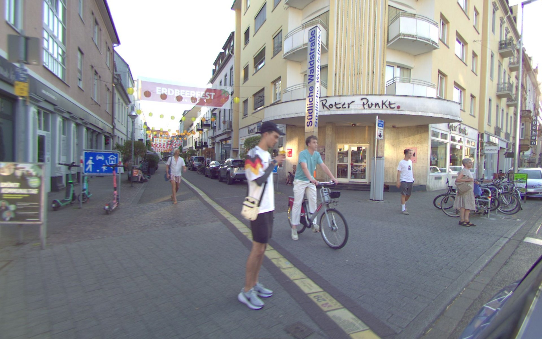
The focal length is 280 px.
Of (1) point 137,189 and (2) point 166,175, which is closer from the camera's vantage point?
(2) point 166,175

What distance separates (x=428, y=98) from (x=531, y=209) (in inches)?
222

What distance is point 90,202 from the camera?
8155 millimetres

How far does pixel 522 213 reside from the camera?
8894 mm

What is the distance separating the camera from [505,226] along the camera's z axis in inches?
266

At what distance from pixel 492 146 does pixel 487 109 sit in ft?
10.3

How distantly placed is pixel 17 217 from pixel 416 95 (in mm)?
13966

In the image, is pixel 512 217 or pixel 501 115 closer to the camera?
pixel 512 217

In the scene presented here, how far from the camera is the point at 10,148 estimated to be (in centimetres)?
857

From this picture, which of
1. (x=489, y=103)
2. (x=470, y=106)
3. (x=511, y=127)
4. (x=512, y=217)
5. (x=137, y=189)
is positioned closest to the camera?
(x=512, y=217)

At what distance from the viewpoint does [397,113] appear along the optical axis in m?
13.2

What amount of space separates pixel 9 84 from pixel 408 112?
47.2ft

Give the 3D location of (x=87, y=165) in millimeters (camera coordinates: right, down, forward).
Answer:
(-5035, -25, 7838)

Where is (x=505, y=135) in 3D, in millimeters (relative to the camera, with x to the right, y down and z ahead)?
(25146, -3090, 29568)

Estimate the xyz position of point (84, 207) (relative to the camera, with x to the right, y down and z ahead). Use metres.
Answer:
(-4.83, 1.05, 7.41)

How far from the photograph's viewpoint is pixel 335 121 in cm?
1562

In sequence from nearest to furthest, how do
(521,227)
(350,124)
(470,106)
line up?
(521,227) → (350,124) → (470,106)

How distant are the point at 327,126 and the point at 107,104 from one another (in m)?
18.1

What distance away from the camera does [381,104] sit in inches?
495

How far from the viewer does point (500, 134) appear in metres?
27.8

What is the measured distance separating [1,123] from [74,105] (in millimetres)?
5827

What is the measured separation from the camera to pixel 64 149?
1268 cm

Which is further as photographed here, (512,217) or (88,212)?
(512,217)
